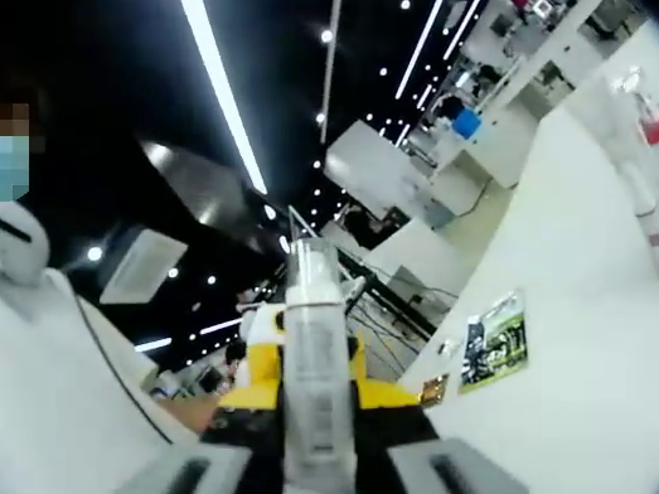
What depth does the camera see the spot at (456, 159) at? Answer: 3.3 meters
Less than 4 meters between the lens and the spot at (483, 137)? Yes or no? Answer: yes
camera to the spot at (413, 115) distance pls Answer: 5.0 meters
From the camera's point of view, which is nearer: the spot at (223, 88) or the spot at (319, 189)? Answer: the spot at (223, 88)
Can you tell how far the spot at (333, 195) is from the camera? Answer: 5.4 meters
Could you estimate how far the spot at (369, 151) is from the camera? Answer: 4.5 meters
